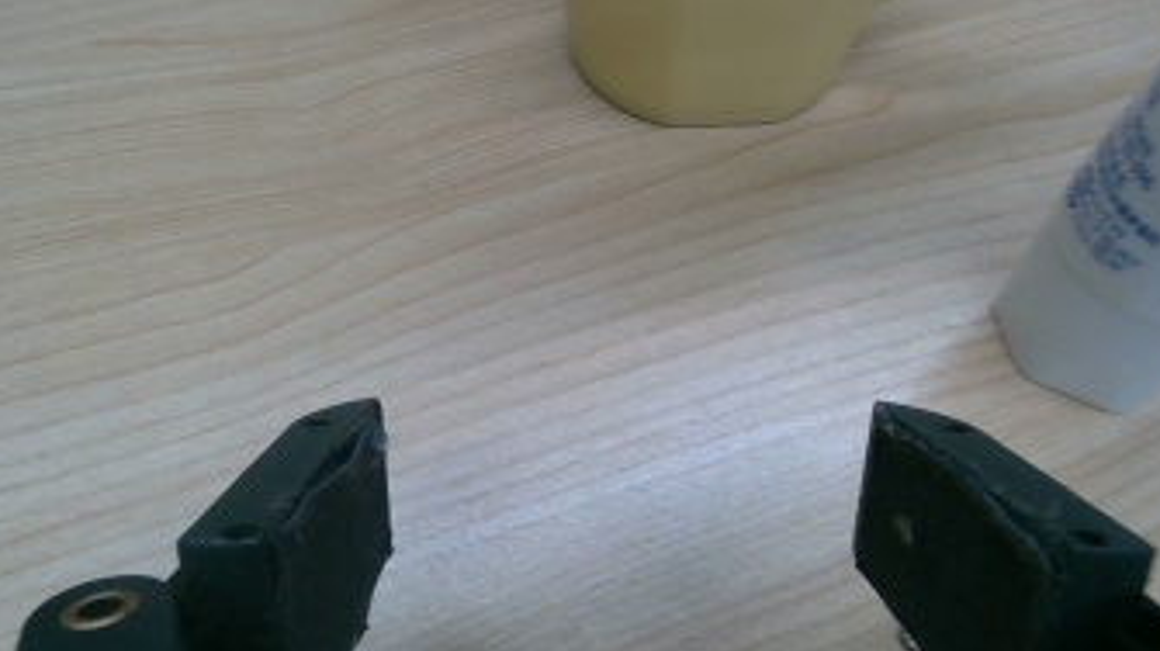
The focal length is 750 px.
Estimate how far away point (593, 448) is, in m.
0.14
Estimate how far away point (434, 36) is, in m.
0.21
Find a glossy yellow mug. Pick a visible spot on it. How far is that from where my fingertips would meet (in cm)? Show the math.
Where the fingertips would meet: pixel (618, 459), depth ~ 11.4 cm
Glossy yellow mug: pixel (697, 57), depth ~ 16.8 cm
Ahead = object depth - fingertip depth = 16.8 - 11.4 = 5.4 cm
Right of the fingertips ~ 2.3 cm
Down from the fingertips ~ -8.7 cm
Total distance = sqrt(ahead**2 + right**2 + down**2) = sqrt(5.4**2 + 2.3**2 + (-8.7)**2) = 10.5 cm
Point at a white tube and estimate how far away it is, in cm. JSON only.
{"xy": [1147, 285], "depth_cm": 11.8}
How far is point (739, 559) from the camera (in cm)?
12.7
